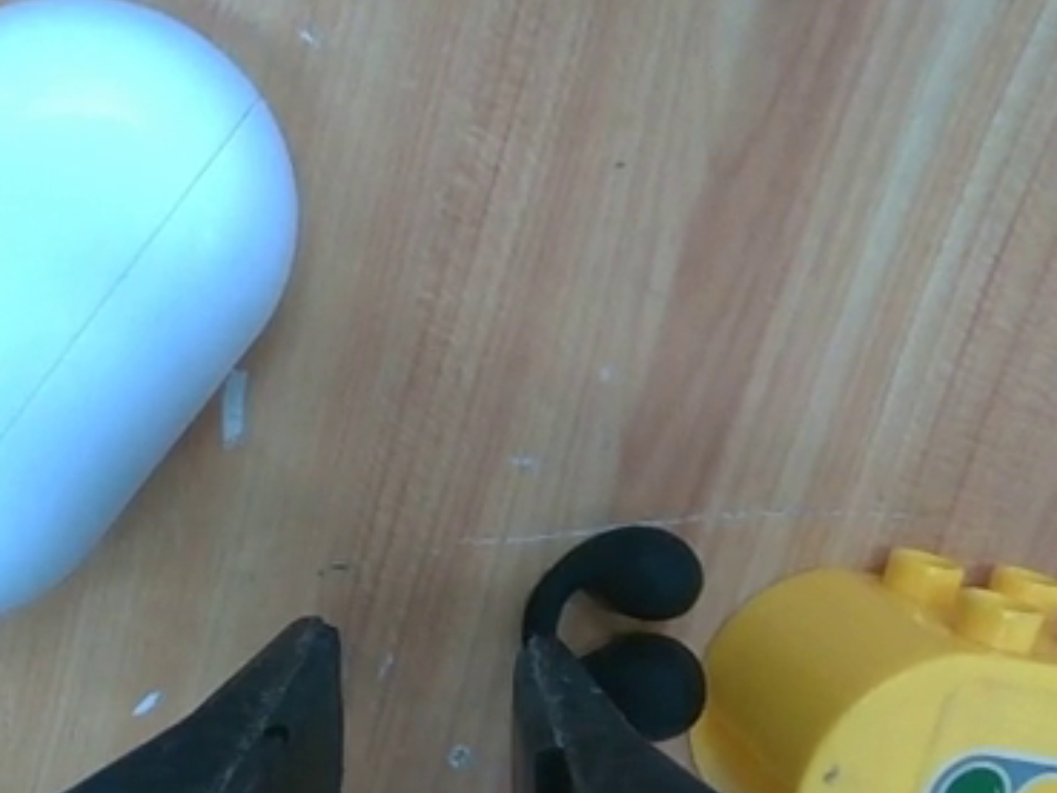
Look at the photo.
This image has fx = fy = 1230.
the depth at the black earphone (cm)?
15.1 cm from the camera.
